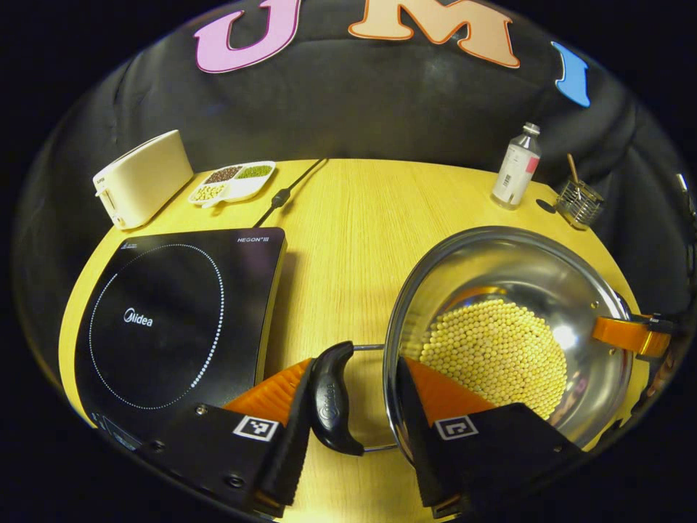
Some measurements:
The range from the camera to pixel (417, 322) is 171 mm.
In terms of distance to the camera, between pixel (461, 365) and pixel (213, 136) the larger belongs to pixel (213, 136).
Pixel (446, 203) lies at roughly 346 mm from the camera.
